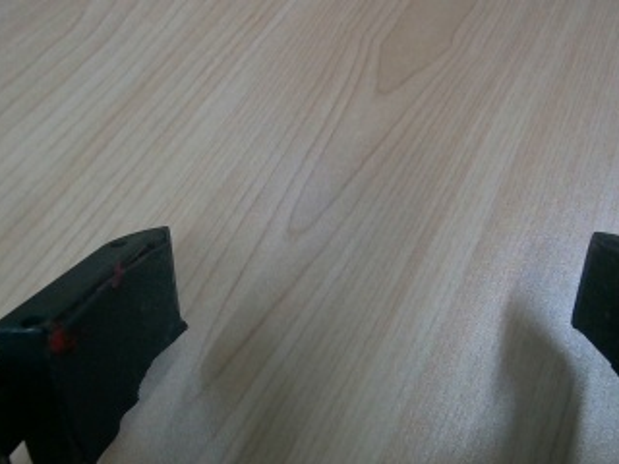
point-to-point distance the point at (x=403, y=192)–the point at (x=213, y=345) (centimetres) = 6.7
the point at (x=213, y=345) z-depth (centimetres) = 10.9
range to the point at (x=403, y=192) (centimetres) = 12.2
true distance the point at (x=529, y=227) to the point at (x=20, y=57) (centimetres) = 19.5
the point at (x=314, y=66) to the point at (x=169, y=319) straight line (centimetres) = 10.3
the point at (x=169, y=319) depth estimate (centimetres) = 8.8
depth to the point at (x=529, y=227) (centimetres) = 11.3
